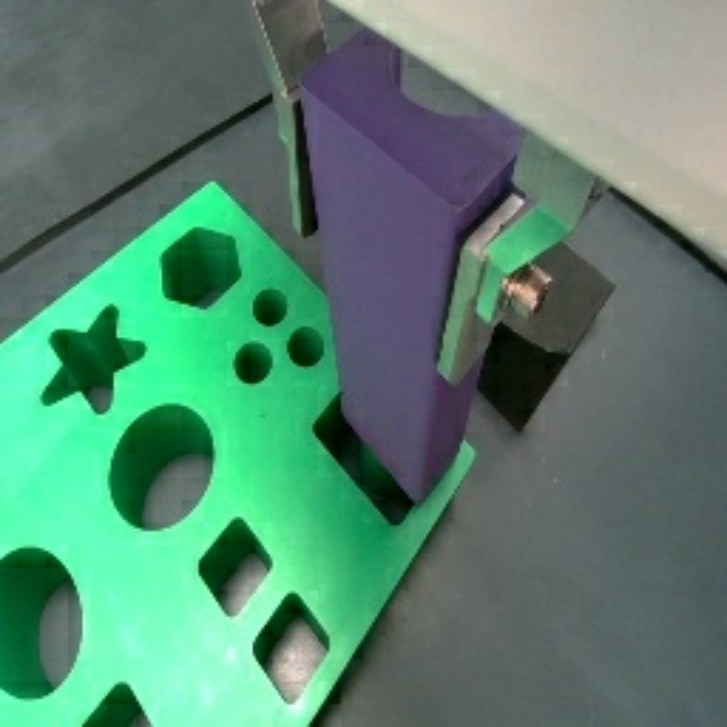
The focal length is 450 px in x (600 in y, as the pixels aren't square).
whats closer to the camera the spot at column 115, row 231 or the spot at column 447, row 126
spot at column 447, row 126

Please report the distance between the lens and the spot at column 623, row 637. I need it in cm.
25.7

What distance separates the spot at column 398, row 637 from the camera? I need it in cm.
24.9

